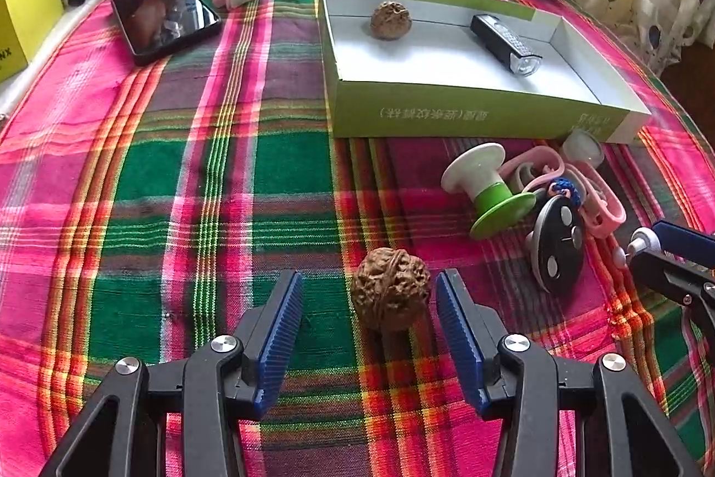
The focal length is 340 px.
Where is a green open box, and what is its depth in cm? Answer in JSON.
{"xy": [479, 117], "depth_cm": 17.3}
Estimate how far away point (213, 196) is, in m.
0.143
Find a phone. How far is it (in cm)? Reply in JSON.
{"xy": [165, 18], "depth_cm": 21.4}
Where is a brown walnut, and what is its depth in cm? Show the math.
Position in the image: (391, 295)
Opposite edges: (351, 284), (429, 296)
Size in pixels = √((429 - 351)² + (296 - 284)²) = 79 px
Actual size ≈ 2.7 cm
Distance from the camera = focal length × actual size / size in pixels = 340 × 2.7 / 79 = 11.6 cm
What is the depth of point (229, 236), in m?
0.133
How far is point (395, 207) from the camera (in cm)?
15.3
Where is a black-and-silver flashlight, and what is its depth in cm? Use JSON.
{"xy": [507, 44], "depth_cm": 22.6}
